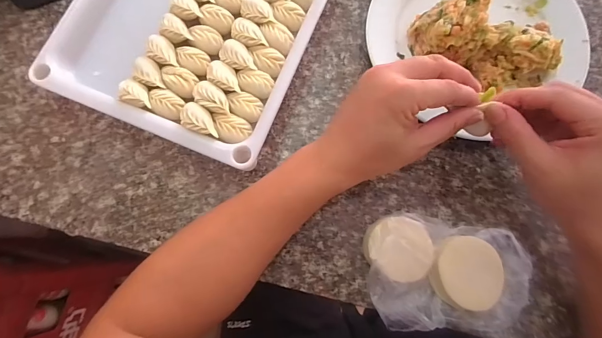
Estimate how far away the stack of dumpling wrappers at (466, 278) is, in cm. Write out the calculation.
Endpoints: (428, 273), (504, 273)
Real size ≈ 7.6 cm
Apparent size = 504 − 428 = 76 px
Focal length ≈ 340 px
Depth = focal length × real size ÷ apparent size = 340 × 7.6 ÷ 76 = 34.0 cm
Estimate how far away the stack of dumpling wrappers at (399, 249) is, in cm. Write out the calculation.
Endpoints: (364, 249), (434, 249)
Real size ≈ 7.2 cm
Apparent size = 434 − 364 = 70 px
Depth = focal length × real size ÷ apparent size = 340 × 7.2 ÷ 70 = 35.0 cm
